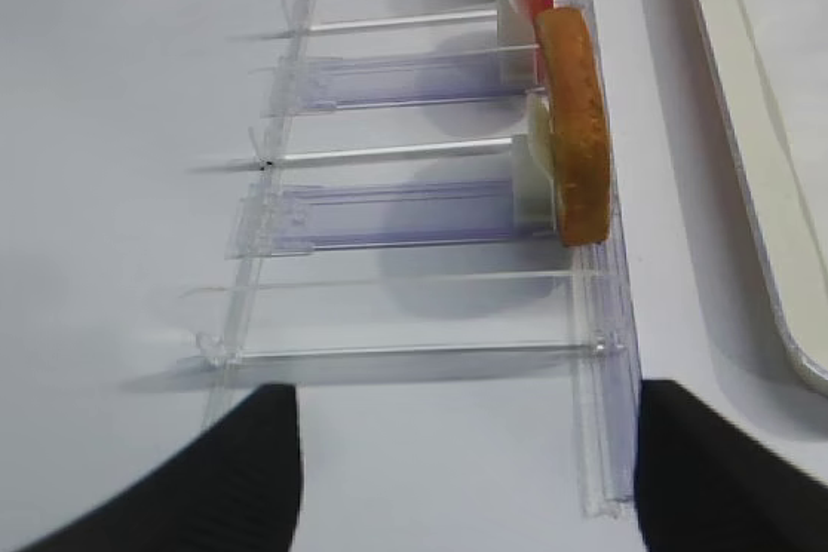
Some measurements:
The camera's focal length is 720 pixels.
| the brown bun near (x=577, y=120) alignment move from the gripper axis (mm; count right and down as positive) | 42, -23 |
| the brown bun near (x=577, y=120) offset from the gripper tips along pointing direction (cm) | 15.9 |
